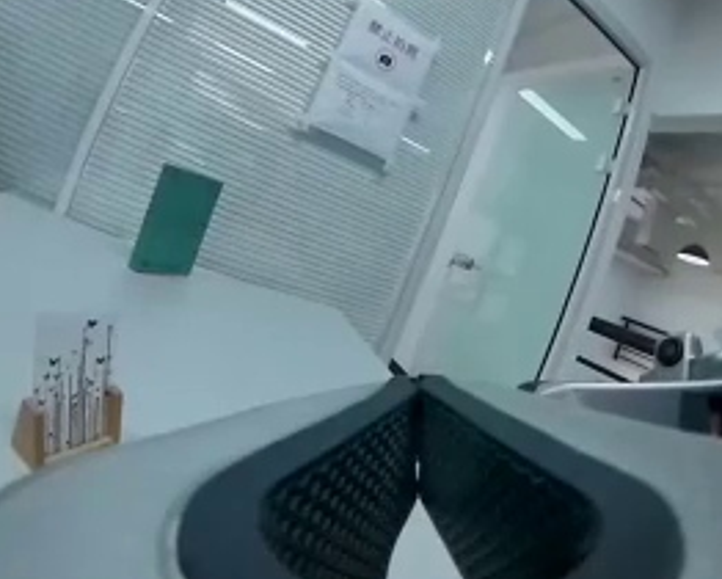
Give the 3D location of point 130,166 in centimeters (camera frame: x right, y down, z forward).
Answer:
(-64.9, -30.9, 107.5)

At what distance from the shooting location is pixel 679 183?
4.39m

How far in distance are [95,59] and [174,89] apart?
242 mm

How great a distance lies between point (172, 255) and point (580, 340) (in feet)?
6.12

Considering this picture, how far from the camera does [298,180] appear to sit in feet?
4.12

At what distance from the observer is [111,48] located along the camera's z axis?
952mm

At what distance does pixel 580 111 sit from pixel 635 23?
0.64 m

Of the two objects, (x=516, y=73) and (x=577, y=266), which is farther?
(x=577, y=266)

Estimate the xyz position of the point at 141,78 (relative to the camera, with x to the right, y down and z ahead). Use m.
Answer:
(-0.628, -0.544, 1.006)

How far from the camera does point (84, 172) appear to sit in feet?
3.40

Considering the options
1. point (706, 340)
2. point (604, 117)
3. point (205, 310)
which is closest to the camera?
point (706, 340)

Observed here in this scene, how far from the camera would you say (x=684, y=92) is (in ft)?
5.38

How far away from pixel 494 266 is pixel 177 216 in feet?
4.13

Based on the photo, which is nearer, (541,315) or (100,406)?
(100,406)

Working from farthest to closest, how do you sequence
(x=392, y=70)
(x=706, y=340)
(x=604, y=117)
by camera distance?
(x=604, y=117)
(x=392, y=70)
(x=706, y=340)

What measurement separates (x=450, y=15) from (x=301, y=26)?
1.841ft

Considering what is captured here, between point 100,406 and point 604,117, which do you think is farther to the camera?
point 604,117

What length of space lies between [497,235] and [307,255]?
0.82m

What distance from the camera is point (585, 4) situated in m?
1.44

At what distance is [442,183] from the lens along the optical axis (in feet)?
4.71

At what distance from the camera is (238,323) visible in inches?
36.76

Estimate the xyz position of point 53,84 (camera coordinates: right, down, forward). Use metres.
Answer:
(-0.864, -0.498, 0.936)

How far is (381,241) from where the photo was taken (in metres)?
1.42
